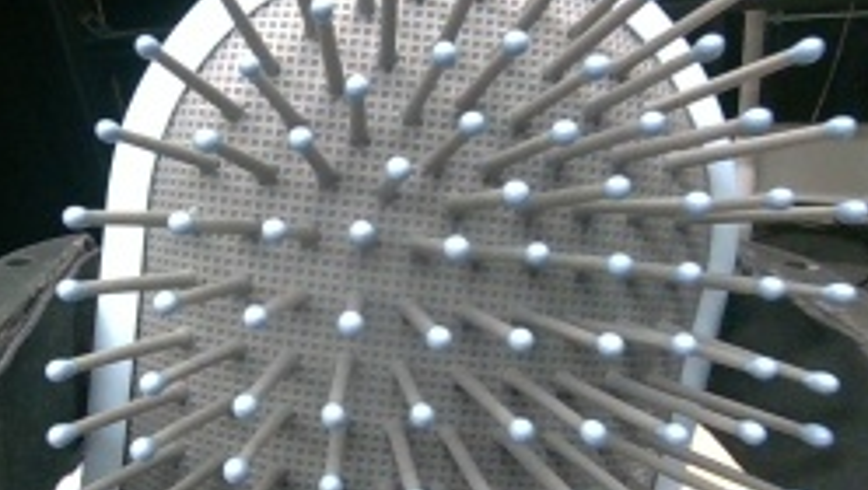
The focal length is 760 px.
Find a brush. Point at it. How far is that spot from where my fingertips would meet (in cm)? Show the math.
Where the fingertips would meet: at (394, 306), depth ≈ 11.2 cm
Brush: at (425, 215), depth ≈ 9.0 cm
Ahead = object depth - fingertip depth = 9.0 - 11.2 = -2.2 cm
Right of the fingertips ≈ 0.2 cm
Down from the fingertips ≈ -1.2 cm
Straight-line distance = √(ahead² + right² + down²) = √((-2.2)² + 0.2² + (-1.2)²) = 2.5 cm
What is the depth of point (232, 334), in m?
0.092
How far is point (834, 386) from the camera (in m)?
0.074
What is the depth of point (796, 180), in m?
1.437
